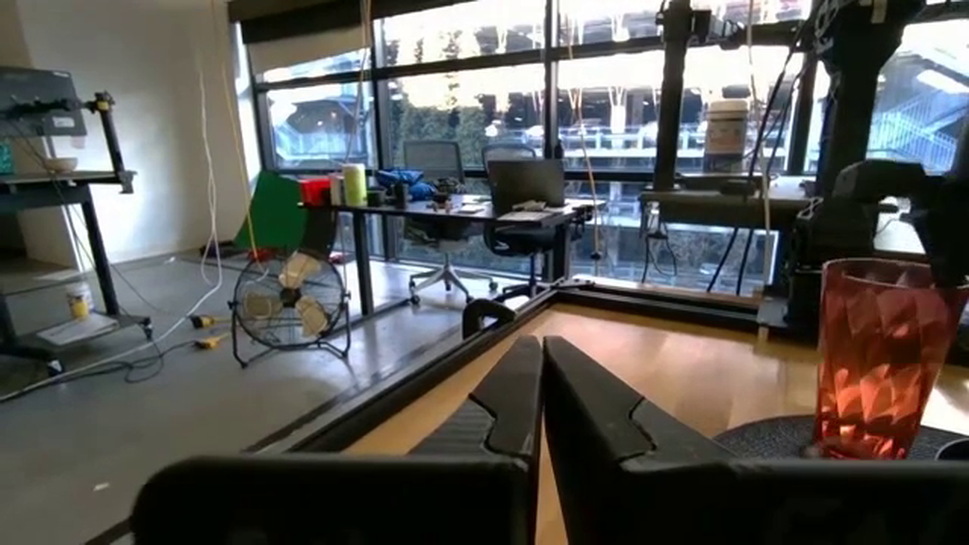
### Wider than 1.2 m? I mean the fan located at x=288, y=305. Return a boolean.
False

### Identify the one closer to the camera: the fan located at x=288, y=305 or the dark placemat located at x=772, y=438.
The dark placemat.

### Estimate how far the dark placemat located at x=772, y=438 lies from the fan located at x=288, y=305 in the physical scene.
228.5 cm.

